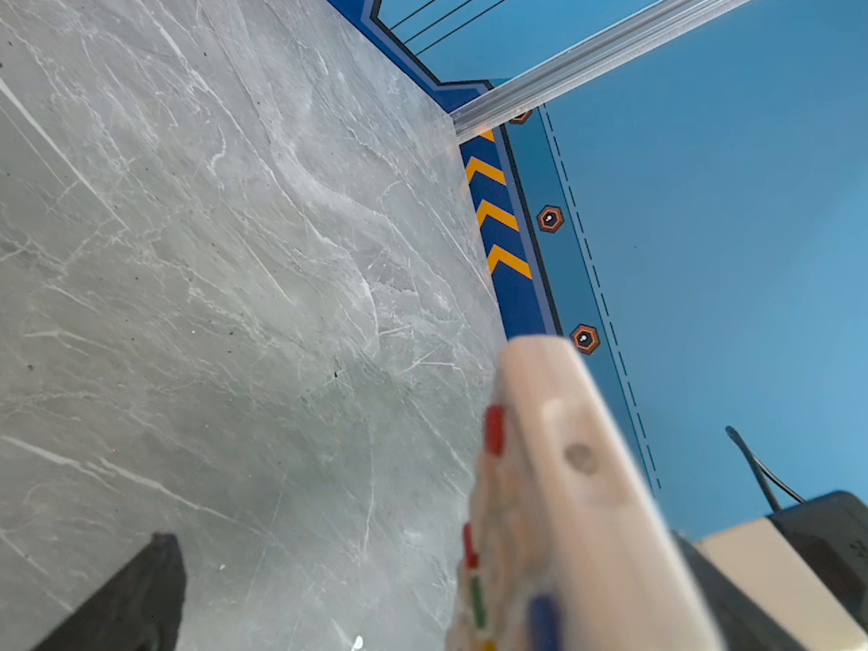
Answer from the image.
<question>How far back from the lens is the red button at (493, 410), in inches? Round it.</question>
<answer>approximately 3 inches</answer>
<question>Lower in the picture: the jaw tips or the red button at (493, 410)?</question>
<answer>the jaw tips</answer>
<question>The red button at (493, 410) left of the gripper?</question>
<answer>no</answer>
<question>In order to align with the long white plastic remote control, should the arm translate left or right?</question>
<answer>right</answer>
